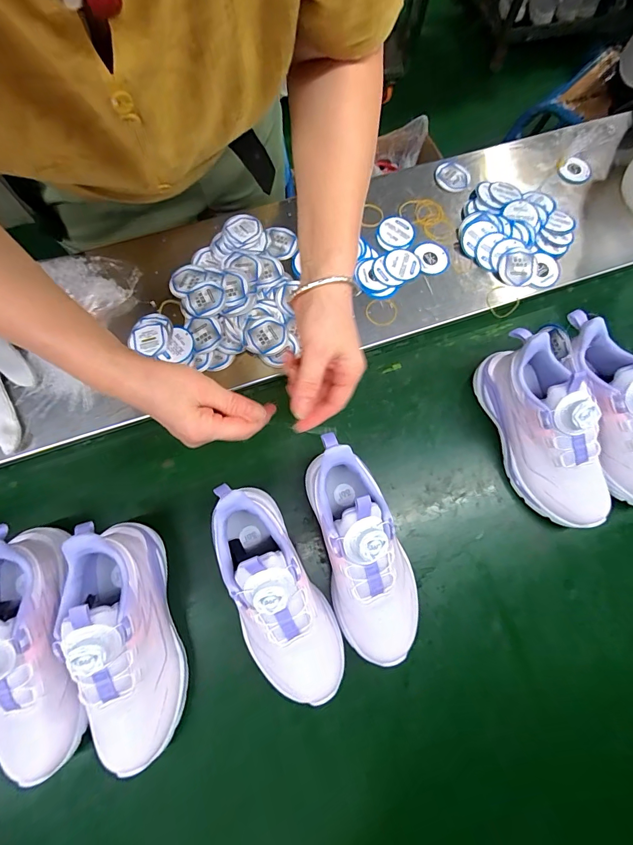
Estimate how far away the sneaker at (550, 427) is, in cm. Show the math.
Edges: (511, 331), (589, 528)
Real size across the line of sight ≈ 23.2 cm
Size in pixels = √((589 − 511)² + (528 − 331)²) = 212 px
Focal length ≈ 390 px
Distance = focal length × real size / size in pixels = 390 × 23.2 / 212 = 42.7 cm
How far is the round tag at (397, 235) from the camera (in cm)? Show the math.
Edges: (375, 233), (414, 233)
Real size across the line of sight ≈ 5.2 cm
Size in pixels = 414 − 375 = 39 px
Distance = focal length × real size / size in pixels = 390 × 5.2 / 39 = 52.0 cm
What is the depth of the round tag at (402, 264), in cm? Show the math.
Edges: (384, 265), (420, 265)
Real size across the line of sight ≈ 4.7 cm
Size in pixels = 420 − 384 = 36 px
Distance = focal length × real size / size in pixels = 390 × 4.7 / 36 = 50.9 cm
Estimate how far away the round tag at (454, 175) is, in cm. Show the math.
Edges: (434, 177), (470, 177)
Real size across the line of sight ≈ 5.1 cm
Size in pixels = 470 − 434 = 36 px
Distance = focal length × real size / size in pixels = 390 × 5.1 / 36 = 55.2 cm
